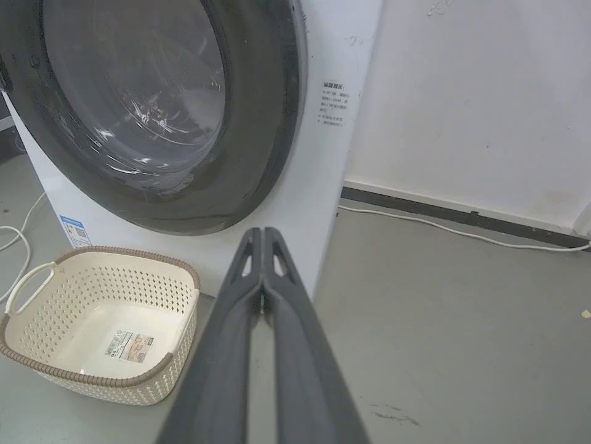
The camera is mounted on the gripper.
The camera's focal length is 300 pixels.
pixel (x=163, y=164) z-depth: 0.474 m.
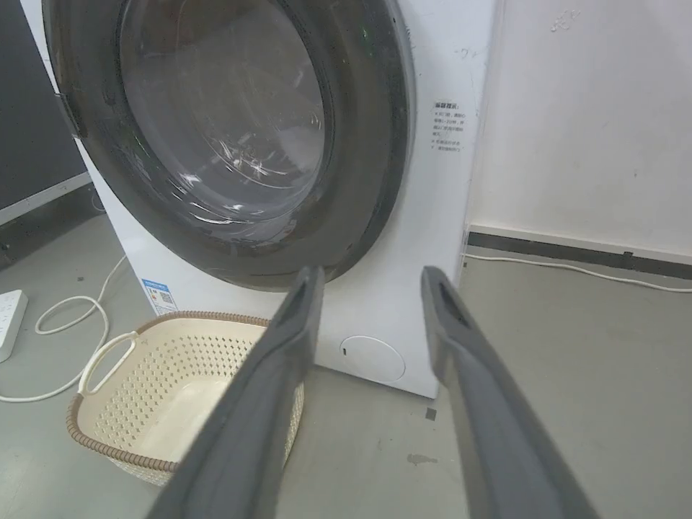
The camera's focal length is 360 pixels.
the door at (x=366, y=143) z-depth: 0.323 m.
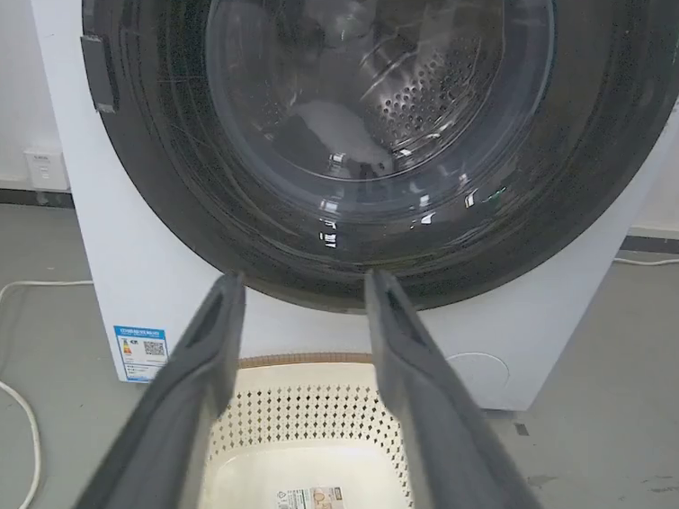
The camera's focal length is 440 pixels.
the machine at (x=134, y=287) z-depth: 0.525 m.
